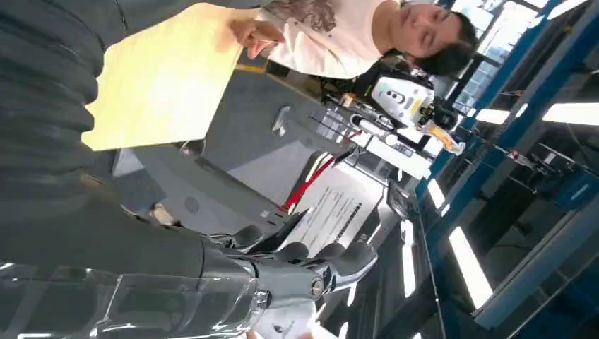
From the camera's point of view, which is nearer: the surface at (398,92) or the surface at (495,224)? the surface at (398,92)
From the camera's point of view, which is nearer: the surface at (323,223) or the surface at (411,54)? the surface at (411,54)
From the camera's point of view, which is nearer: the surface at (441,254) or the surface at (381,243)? the surface at (441,254)
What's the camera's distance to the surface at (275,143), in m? 4.28 m
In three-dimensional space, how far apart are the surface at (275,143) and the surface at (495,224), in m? 2.94 m
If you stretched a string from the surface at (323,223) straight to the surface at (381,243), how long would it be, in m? 1.41 m
